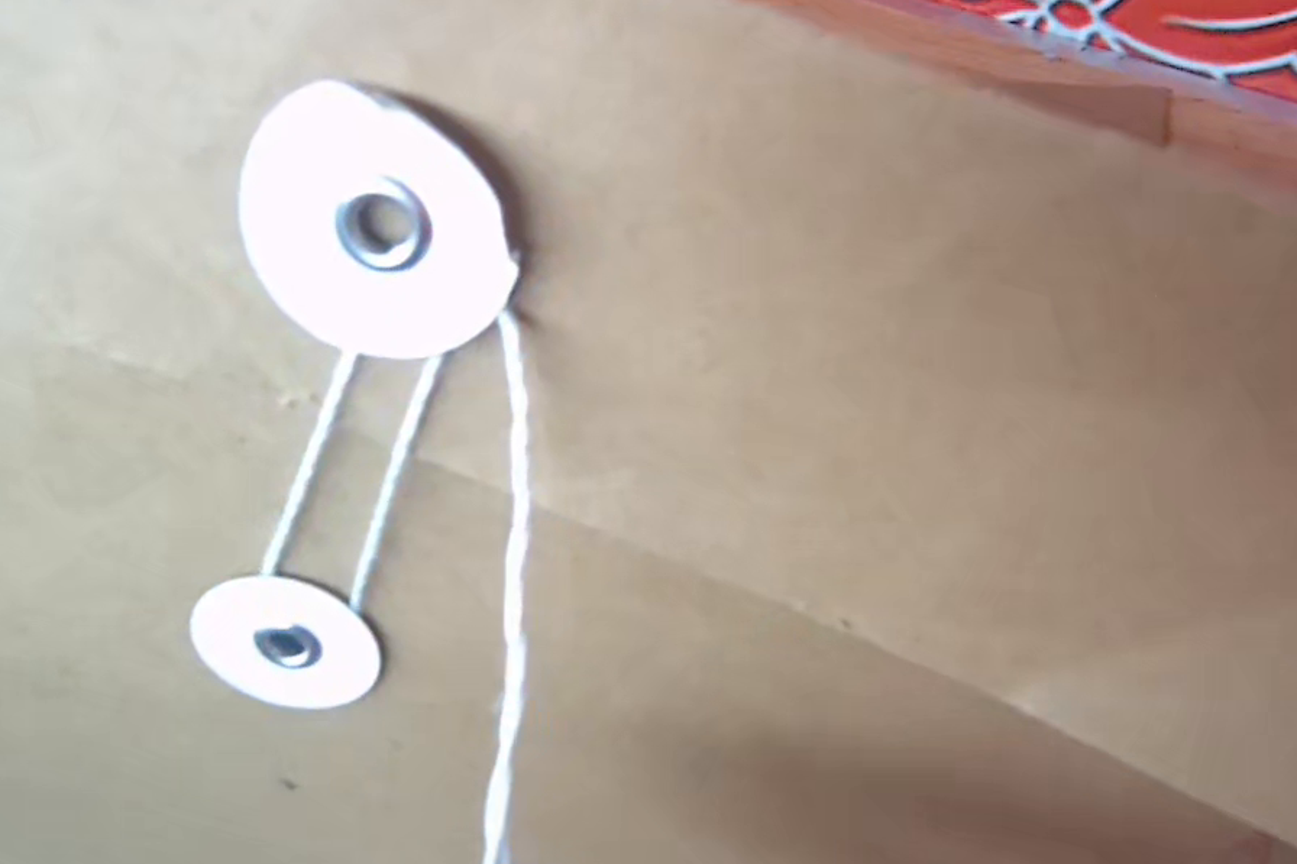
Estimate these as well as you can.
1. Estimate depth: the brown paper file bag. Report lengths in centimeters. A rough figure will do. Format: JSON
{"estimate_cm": 9}
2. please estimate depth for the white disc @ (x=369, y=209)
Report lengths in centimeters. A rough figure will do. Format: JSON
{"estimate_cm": 8}
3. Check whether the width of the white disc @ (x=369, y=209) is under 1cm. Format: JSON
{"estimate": false}
